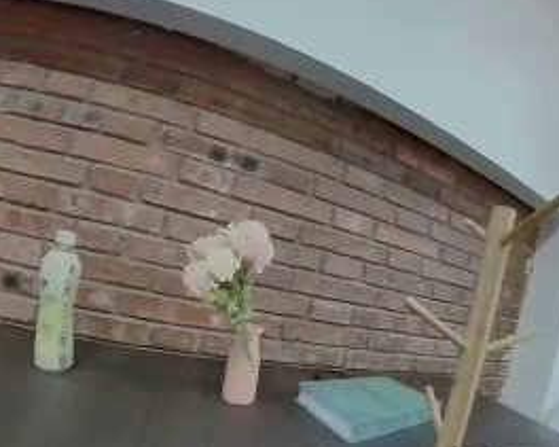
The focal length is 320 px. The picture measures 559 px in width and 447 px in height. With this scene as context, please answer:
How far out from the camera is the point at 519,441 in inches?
15.75

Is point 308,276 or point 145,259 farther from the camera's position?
point 308,276

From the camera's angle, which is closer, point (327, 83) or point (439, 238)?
point (327, 83)

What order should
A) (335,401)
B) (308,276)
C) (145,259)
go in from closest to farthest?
(335,401) < (145,259) < (308,276)

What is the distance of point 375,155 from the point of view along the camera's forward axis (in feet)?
2.774

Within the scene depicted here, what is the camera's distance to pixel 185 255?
0.737 m

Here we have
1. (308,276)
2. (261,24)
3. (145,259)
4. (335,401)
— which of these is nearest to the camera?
(335,401)

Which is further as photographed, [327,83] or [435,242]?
[435,242]

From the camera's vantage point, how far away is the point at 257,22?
657mm

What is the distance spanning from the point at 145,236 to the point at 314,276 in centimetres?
39.3

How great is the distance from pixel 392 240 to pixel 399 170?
200 millimetres

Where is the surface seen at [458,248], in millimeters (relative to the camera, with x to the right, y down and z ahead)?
(547, 65, 887)

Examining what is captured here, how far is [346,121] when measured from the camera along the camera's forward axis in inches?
32.81

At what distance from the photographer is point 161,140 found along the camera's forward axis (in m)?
0.745

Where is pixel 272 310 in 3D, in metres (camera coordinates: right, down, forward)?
(-0.023, 0.203, 0.763)

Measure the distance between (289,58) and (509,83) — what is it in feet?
2.176

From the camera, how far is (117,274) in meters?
0.707

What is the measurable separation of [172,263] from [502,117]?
37.70 inches

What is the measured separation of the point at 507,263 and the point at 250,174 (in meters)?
0.904

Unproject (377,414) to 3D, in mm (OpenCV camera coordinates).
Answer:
(147, 317, 453)

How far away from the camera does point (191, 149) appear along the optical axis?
0.756 meters

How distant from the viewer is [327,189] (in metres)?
0.812

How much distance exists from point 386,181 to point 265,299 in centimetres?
44.5
